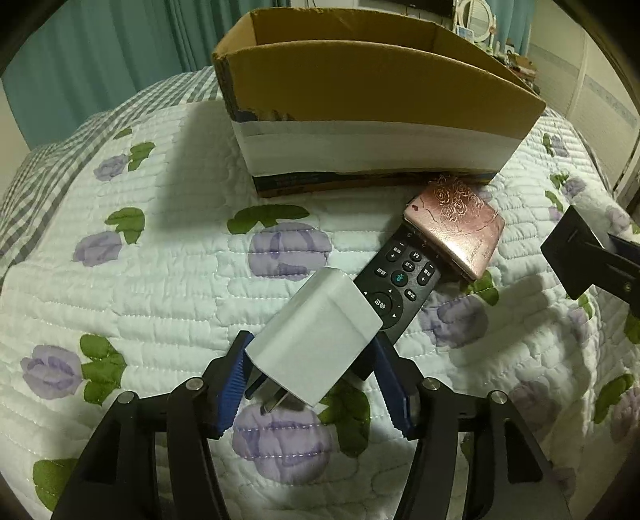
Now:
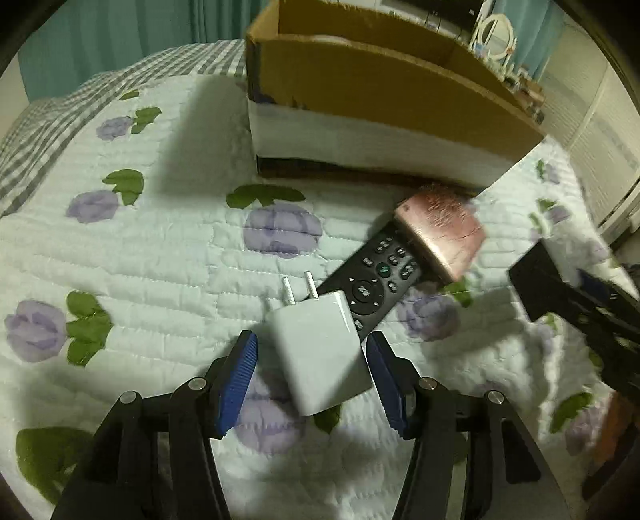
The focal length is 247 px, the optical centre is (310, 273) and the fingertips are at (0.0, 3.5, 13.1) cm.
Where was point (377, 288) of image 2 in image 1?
[394, 299]
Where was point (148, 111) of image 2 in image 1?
[142, 146]
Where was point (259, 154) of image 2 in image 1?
[253, 174]
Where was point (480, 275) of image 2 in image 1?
[504, 268]
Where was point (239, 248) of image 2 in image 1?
[245, 275]
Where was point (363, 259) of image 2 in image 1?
[376, 270]
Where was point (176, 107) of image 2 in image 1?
[168, 139]
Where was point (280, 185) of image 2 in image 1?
[282, 204]
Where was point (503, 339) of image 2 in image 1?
[536, 333]
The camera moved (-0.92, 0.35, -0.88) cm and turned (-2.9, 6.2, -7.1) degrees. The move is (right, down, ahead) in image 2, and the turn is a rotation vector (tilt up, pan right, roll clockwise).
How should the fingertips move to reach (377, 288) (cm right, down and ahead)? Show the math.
In image 1: (394, 299)
Lens distortion: too large to triangulate
Depth ~ 14.8 cm
Right of the camera = (x - centre x) * depth / focal length = (377 - 310) * 14.8 / 247 = 4.0 cm
Down from the camera = (y - centre y) * depth / focal length = (288 - 273) * 14.8 / 247 = 0.9 cm
From the fingertips = (right, down, depth) - fingertips = (4.0, 0.9, 14.8) - (0.0, 3.5, 13.1) = (4.0, -2.6, 1.7) cm
Between the fingers? no
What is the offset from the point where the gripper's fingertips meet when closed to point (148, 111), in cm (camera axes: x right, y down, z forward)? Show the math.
In image 1: (142, 146)
Lens distortion: too large to triangulate
Depth ~ 16.4 cm
Right of the camera ~ -16.1 cm
Down from the camera ~ -16.2 cm
From the fingertips = (right, down, depth) - fingertips = (-16.1, -16.2, 16.4) - (0.0, 3.5, 13.1) = (-16.1, -19.7, 3.3) cm
Between the fingers? no
